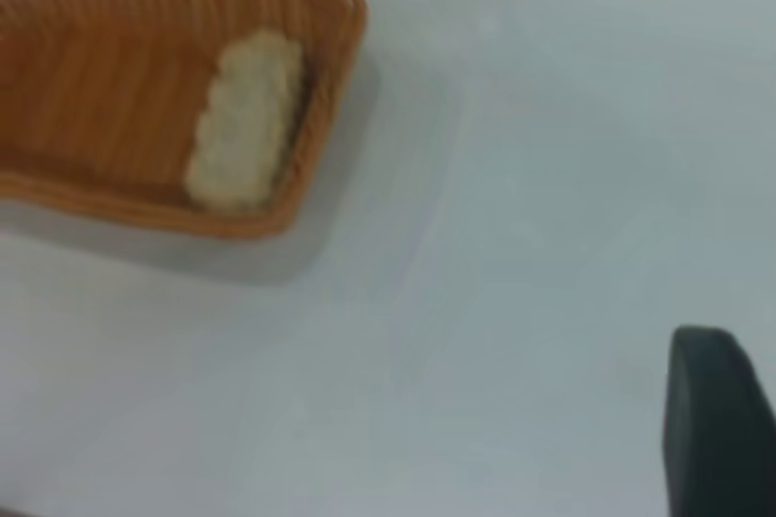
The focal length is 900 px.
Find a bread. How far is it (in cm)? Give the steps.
Location: (246, 118)
Opposite edges: (206, 108), (293, 136)
Apparent size = sqrt((293 - 206)**2 + (136 - 108)**2) = 91 px
True size ~ 6.3 cm
Depth = focal length * true size / apparent size = 900 * 6.3 / 91 = 62.3 cm
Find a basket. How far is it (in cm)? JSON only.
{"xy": [88, 54], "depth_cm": 69.0}
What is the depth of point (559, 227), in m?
0.650
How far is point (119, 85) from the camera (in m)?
0.678
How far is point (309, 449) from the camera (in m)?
0.572
